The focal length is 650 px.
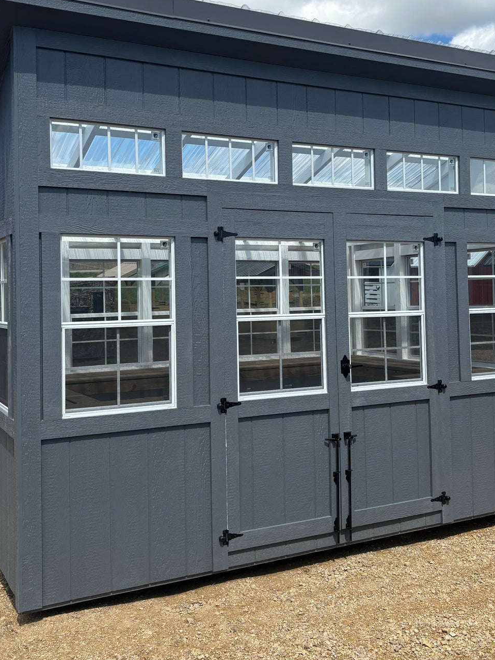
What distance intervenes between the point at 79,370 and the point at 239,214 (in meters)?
1.48

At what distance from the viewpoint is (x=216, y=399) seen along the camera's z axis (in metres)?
4.40

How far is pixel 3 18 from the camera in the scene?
3.75 m

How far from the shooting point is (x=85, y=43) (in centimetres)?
400

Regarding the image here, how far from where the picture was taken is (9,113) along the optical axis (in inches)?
163

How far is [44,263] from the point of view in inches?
155

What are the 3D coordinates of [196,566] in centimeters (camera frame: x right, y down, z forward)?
(-33, 156, 442)

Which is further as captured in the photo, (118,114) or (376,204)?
(376,204)

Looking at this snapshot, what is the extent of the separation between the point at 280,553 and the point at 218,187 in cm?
260

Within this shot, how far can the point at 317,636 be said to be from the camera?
3.79 m

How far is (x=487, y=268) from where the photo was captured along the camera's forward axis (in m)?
5.46

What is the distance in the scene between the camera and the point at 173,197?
4275 mm

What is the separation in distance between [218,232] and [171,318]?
661 millimetres

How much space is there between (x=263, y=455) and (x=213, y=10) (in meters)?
3.05

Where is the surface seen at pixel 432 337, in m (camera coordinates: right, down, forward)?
(1.47, 0.05, 5.14)

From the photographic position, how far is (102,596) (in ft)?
13.8

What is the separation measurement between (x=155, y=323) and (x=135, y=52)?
1.79 m

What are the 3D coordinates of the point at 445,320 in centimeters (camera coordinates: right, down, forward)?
(159, -8, 519)

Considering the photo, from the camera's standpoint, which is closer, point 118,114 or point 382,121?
point 118,114

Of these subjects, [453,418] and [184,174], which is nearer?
[184,174]

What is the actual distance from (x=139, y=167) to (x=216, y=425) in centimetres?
180
